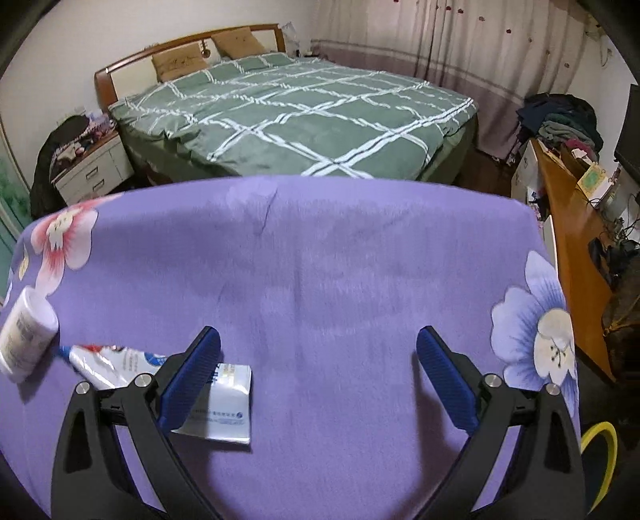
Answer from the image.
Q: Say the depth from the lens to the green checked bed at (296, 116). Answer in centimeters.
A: about 73.1 centimeters
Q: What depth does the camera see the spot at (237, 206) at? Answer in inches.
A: about 6.0 inches
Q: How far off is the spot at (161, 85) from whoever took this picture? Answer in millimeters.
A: about 1168 millimeters
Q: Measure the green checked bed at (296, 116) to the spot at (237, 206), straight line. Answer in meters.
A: about 0.739 meters
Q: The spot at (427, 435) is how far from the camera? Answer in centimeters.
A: about 9.1 centimeters
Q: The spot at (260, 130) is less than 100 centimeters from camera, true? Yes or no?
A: yes
